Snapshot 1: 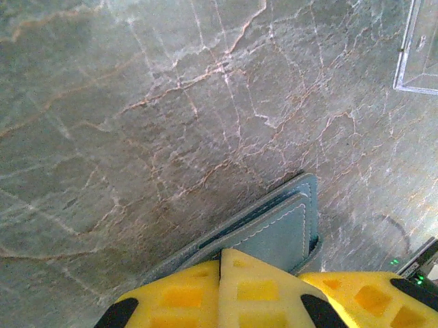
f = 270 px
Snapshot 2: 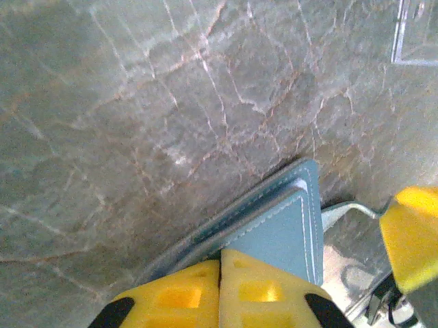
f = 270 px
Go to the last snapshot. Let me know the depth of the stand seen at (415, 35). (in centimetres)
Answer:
~12.3 cm
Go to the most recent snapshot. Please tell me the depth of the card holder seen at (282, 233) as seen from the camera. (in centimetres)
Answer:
~10.9 cm
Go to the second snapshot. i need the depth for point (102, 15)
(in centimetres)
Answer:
~5.4 cm
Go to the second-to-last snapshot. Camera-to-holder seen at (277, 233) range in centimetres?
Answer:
~10.7 cm
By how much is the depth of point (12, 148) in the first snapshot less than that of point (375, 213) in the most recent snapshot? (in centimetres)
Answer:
12.5 cm
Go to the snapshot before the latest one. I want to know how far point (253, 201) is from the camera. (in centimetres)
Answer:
~10.4 cm
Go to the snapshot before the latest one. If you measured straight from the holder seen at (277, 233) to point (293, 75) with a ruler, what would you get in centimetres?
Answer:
~5.9 cm
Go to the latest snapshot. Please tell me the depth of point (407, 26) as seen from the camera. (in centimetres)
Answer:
~11.6 cm
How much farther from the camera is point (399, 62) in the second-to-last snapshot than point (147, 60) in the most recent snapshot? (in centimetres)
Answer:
5.9 cm
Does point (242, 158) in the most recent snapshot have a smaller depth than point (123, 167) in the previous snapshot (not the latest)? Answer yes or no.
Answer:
No
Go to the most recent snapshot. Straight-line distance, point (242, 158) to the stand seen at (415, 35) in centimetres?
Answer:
~10.5 cm
